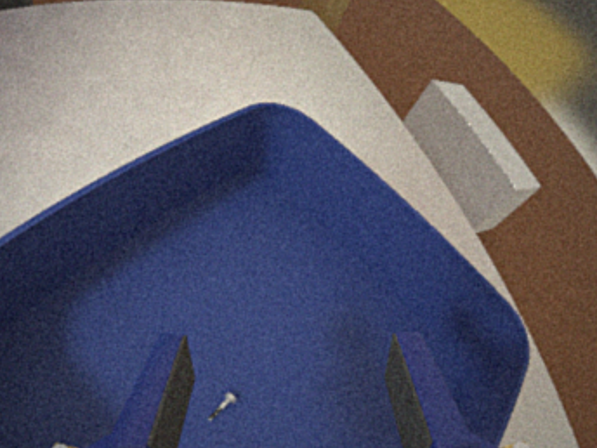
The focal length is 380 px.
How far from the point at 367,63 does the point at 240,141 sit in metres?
2.509

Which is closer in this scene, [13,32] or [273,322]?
[273,322]

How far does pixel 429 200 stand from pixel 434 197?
12 millimetres

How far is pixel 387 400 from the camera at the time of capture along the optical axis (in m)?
0.256

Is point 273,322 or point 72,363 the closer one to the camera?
point 72,363

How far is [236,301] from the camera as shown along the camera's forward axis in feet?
0.856

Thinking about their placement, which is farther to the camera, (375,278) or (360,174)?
(375,278)

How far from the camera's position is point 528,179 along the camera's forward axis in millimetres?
1619

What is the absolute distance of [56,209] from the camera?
0.170 m

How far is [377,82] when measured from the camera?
237.9 cm

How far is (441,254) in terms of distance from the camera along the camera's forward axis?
0.262 meters

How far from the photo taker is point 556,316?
1754 mm

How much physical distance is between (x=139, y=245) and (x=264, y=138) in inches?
5.02

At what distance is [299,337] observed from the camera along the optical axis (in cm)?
26.2

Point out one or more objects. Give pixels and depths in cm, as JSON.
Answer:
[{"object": "bin", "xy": [262, 327], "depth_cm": 25.7}, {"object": "bolt", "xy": [228, 398], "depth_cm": 21.6}]

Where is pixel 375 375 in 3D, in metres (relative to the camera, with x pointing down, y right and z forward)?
(0.112, 0.058, 0.264)

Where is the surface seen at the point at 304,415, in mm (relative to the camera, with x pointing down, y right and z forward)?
(126, 4, 230)

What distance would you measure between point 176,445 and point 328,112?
0.395 m
